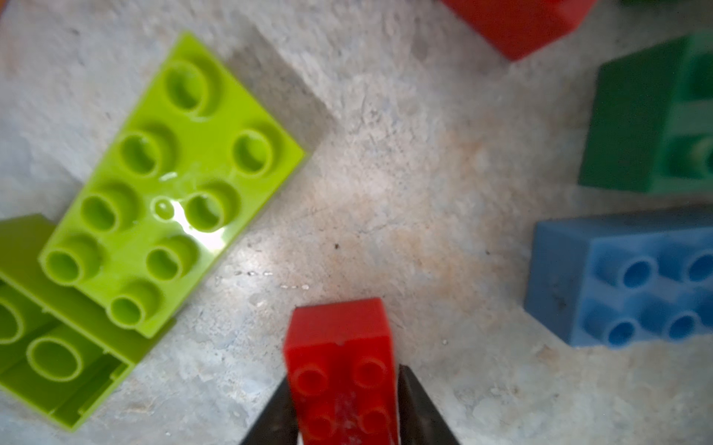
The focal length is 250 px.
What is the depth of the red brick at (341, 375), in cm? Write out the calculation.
Real span ≈ 3.0 cm
Edge pixels: (289, 381), (394, 370)
Span in the image = √((394 − 289)² + (381 − 370)²) = 106 px
Depth = focal length × real span ÷ span in the image = 250 × 3.0 ÷ 106 = 7.1 cm
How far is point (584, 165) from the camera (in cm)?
7.8
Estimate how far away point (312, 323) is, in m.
0.079
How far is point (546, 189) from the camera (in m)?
0.082
